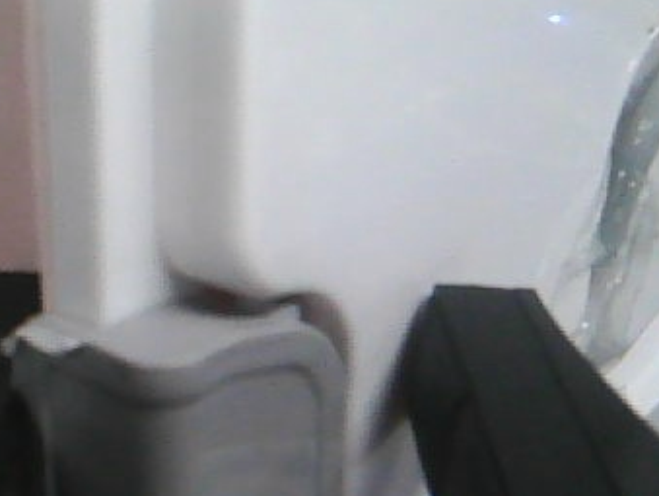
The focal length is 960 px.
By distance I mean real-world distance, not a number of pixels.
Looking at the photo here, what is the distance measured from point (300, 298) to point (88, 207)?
0.03 metres

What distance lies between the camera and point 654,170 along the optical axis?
18.2 centimetres

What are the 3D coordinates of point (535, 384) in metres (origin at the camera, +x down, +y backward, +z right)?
(0.013, -0.100, 0.020)

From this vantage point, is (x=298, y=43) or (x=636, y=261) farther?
(x=636, y=261)

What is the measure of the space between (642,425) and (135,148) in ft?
0.17

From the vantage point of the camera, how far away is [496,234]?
0.14 meters

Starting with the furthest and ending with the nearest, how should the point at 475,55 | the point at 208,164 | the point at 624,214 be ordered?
the point at 624,214
the point at 475,55
the point at 208,164

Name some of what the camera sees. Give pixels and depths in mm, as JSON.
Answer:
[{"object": "grey latch", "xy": [181, 475], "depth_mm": 89}]

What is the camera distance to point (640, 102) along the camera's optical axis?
0.546ft

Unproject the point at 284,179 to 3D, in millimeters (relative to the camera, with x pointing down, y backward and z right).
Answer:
(-7, -94, -4)

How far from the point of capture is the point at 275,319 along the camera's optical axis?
3.83 inches

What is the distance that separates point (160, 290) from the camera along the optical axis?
95 mm

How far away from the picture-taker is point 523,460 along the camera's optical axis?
0.09m

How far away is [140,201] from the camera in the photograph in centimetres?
9.1

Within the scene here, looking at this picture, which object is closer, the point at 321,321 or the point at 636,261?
the point at 321,321

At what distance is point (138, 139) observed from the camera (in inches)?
3.47

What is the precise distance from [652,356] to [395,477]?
0.17 m
